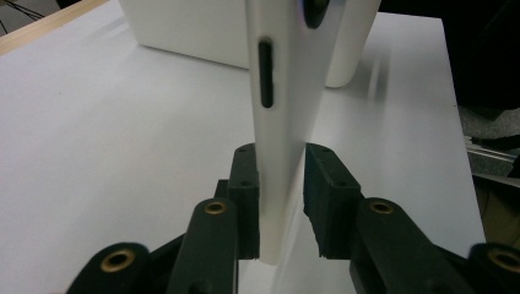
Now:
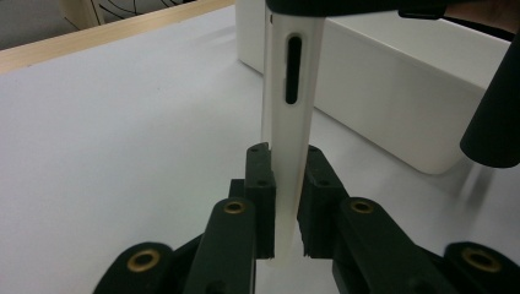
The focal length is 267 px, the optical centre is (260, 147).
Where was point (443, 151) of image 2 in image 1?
[343, 60]
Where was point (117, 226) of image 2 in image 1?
[61, 229]
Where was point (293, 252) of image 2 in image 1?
hidden
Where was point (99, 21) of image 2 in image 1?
out of view
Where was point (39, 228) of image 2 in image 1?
out of view
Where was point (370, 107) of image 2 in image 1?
hidden
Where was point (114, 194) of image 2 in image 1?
[47, 203]
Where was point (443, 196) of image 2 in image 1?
[357, 100]
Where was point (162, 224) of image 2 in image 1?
[111, 210]
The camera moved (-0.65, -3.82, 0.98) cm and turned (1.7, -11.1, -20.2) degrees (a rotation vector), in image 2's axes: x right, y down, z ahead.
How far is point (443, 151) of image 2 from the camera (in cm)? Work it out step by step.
Match in image 1: (343, 60)
Lens distortion: small
Without the rotation = (343, 60) rotated by (-1.7, 11.1, 20.2) degrees = (429, 107)
Parallax in y = 107 − 151 = -44 px
Pixels from centre = 107 − 147 = -40 px
Depth = (focal length × move down − pixels from centre × move ahead) / parallax = (267 × (-3.82) − (-40) × 0.98) / (-44) = (-1019.94 − (-39.2)) / (-44) = -980.74 / (-44) = 22.3 cm
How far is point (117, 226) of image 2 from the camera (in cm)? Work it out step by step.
Match in image 1: (61, 229)
Lens distortion: small
Without the rotation = (61, 229) rotated by (-1.7, 11.1, 20.2) degrees = (116, 170)
Parallax in y = 170 − 226 = -56 px
Pixels from centre = 170 − 147 = 23 px
Depth = (focal length × move down − pixels from centre × move ahead) / parallax = (267 × (-3.82) − 23 × 0.98) / (-56) = (-1019.94 − 22.54) / (-56) = -1042.48 / (-56) = 18.6 cm
